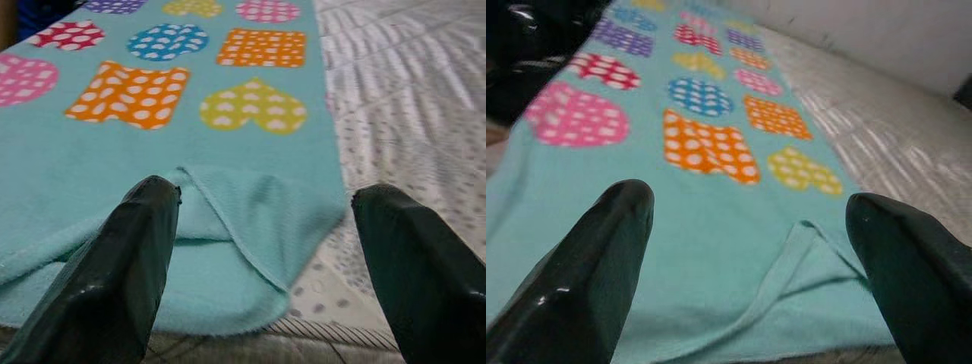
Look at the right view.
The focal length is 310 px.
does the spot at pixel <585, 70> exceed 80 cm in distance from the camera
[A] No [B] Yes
A
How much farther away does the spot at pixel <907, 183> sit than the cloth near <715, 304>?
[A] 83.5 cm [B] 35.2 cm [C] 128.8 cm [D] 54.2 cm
B
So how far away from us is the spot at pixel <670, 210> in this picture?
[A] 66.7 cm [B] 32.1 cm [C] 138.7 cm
B
